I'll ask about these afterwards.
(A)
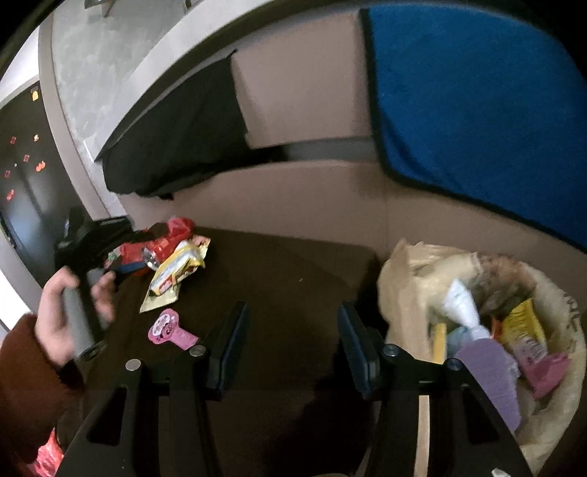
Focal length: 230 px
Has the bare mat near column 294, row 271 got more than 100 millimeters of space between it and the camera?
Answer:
yep
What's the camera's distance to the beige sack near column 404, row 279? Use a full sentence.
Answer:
The beige sack near column 404, row 279 appears at a camera distance of 156 millimeters.
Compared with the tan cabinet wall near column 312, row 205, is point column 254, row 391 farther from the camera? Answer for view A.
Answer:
nope
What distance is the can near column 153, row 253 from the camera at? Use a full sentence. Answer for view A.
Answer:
In camera coordinates, the can near column 153, row 253 has a depth of 312 millimeters.
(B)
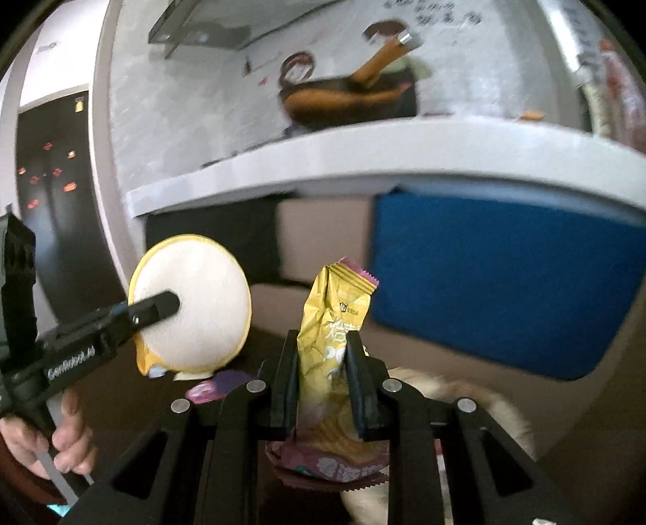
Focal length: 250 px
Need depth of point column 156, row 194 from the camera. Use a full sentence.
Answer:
Looking through the camera, point column 156, row 194 is about 567 millimeters away.
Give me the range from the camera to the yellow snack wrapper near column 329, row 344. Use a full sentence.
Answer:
In this image, the depth of the yellow snack wrapper near column 329, row 344 is roughly 99 millimeters.
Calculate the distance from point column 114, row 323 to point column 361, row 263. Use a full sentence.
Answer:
The segment joining point column 114, row 323 and point column 361, row 263 has a length of 284 millimeters.
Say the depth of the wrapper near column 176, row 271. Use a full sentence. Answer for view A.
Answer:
Relative to the camera, the wrapper near column 176, row 271 sits at a depth of 280 millimeters.
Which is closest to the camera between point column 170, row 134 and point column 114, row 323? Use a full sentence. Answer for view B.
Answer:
Of point column 170, row 134 and point column 114, row 323, the one in front from the camera's view is point column 114, row 323.
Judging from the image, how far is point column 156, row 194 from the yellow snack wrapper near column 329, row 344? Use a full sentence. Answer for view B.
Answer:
Point column 156, row 194 and the yellow snack wrapper near column 329, row 344 sit about 702 millimeters from each other.
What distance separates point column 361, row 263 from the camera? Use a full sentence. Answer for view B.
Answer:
The image puts point column 361, row 263 at a depth of 326 millimeters.
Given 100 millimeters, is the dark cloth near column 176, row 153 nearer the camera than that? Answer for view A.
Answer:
nope
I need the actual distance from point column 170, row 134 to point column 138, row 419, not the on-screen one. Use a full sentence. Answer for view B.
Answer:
As the crow flies, point column 170, row 134 to point column 138, row 419 is 1063 millimeters.
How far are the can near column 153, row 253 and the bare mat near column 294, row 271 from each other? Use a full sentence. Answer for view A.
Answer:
Taking depth into account, the can near column 153, row 253 and the bare mat near column 294, row 271 are 227 millimeters apart.
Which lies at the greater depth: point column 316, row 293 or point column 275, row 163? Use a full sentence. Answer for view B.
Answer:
Of point column 316, row 293 and point column 275, row 163, the one sitting further away is point column 275, row 163.
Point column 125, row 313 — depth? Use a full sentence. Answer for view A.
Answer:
From the lens, point column 125, row 313 is about 290 millimeters away.
